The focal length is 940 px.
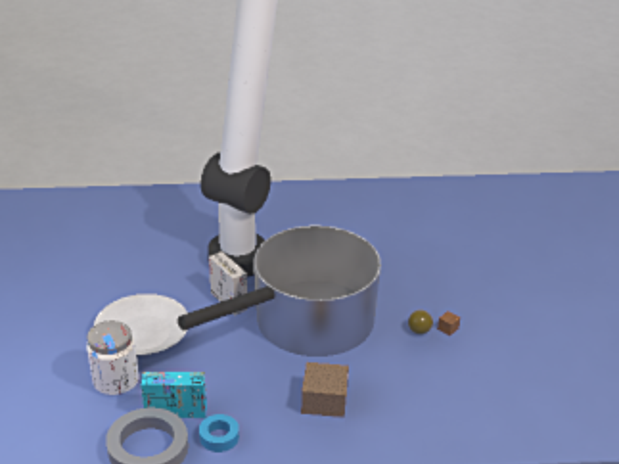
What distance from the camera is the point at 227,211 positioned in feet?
5.185

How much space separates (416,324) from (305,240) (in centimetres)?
23.6

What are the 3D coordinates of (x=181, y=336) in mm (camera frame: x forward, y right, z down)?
(1466, -202, 165)

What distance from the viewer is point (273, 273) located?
5.161ft

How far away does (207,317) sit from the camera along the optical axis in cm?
133.7

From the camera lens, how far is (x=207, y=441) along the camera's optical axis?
129.0cm

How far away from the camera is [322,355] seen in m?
1.467

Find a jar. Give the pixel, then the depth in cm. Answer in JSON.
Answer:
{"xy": [112, 357], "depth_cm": 134.1}

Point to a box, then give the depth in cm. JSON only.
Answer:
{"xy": [227, 278], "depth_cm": 152.1}

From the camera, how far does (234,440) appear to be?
4.266ft

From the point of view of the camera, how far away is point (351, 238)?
61.17 inches

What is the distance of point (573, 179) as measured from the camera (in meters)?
1.928

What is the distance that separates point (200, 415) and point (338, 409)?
20.0cm

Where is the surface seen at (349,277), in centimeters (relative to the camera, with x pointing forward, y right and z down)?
(159.4, 6.8, 7.7)
